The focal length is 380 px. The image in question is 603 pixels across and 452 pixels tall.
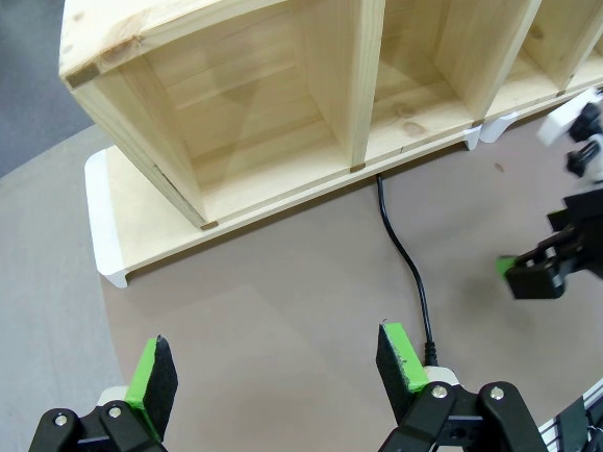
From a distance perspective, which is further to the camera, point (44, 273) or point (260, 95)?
point (44, 273)

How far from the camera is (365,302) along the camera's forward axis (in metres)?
0.46

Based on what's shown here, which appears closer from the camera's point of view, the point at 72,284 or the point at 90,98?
the point at 90,98

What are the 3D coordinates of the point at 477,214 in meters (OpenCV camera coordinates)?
(0.243, -0.017, 0.484)

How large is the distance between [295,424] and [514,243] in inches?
14.76

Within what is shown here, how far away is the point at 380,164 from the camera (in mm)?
461

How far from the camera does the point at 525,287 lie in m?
0.28

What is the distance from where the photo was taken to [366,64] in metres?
0.28

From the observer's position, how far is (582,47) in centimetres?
38.0

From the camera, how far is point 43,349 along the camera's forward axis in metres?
1.30

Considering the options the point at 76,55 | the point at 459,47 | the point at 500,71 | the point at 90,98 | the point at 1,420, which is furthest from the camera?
the point at 1,420

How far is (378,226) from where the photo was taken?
0.49 meters

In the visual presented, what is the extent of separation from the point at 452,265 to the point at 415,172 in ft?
0.46

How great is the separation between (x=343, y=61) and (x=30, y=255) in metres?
1.76

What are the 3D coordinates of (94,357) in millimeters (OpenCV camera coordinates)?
(-809, 516, 1263)

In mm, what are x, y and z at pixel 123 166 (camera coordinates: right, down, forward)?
(-255, -86, 497)

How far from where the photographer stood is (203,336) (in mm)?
459

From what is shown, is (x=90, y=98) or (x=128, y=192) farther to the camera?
(x=128, y=192)

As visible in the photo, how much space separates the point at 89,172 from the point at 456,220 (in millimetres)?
533

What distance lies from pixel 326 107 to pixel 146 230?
10.80 inches

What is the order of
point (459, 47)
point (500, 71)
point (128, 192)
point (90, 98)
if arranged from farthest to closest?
point (128, 192), point (459, 47), point (500, 71), point (90, 98)

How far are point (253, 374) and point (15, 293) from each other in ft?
5.30

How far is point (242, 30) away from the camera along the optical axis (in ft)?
1.36
